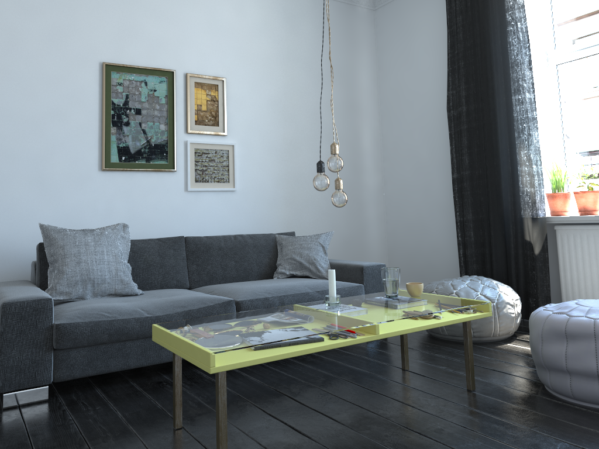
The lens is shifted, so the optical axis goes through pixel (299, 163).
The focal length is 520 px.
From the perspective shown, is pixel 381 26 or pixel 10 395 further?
pixel 381 26

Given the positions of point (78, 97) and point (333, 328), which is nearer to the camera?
point (78, 97)

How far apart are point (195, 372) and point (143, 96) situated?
2.13 m

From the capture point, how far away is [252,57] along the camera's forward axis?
180 inches

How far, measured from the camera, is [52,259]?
300 cm

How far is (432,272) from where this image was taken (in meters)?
4.67

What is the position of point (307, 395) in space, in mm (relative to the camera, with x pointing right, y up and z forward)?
(39, -1072, 2374)

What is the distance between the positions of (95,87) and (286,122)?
1.66 metres

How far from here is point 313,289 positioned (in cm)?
330

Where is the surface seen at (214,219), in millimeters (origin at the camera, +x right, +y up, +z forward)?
(-695, -461, 4203)

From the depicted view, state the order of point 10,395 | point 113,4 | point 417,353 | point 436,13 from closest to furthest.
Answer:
1. point 10,395
2. point 417,353
3. point 113,4
4. point 436,13

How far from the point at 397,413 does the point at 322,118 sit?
10.3ft

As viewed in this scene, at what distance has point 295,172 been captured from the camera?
468 cm

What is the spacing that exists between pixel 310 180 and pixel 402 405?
2.72 meters

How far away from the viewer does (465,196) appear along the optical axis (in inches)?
164

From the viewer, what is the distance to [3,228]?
3391mm

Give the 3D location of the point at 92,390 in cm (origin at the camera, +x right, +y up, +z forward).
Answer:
(-103, -113, 257)

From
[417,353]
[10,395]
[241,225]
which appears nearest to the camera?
[10,395]

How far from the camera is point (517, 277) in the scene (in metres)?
3.79

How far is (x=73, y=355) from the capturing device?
2.49 m

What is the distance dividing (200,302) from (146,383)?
1.59 ft

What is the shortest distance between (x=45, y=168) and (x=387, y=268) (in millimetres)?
2436

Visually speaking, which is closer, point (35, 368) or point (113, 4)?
point (35, 368)
